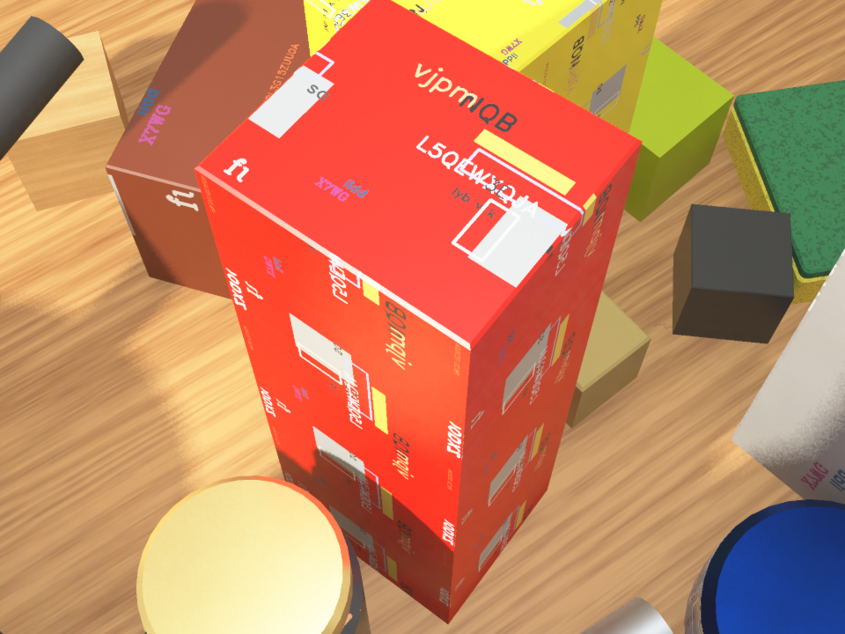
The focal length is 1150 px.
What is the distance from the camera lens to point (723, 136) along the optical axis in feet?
1.671

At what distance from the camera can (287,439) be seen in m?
0.358

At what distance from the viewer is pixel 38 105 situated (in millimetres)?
380

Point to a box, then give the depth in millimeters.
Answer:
(417,286), 227 millimeters

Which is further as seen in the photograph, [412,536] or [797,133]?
[797,133]

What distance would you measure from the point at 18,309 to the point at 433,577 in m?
0.214

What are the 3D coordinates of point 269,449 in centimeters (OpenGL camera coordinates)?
(-5.8, -5.1, -44.0)

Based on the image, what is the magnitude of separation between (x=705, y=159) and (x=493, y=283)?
0.297 metres

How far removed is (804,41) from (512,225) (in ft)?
1.188

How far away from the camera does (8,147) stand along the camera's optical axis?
0.379 meters

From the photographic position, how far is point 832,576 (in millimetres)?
380

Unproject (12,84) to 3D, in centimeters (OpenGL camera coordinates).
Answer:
(-13.3, 7.5, -37.2)

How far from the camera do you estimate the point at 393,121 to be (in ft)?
0.810

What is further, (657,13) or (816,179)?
(816,179)

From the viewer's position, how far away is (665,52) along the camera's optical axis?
47.6 centimetres

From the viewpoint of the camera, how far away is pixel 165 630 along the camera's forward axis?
29.7 cm

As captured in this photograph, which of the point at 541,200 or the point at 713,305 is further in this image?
the point at 713,305

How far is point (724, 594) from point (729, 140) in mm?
213
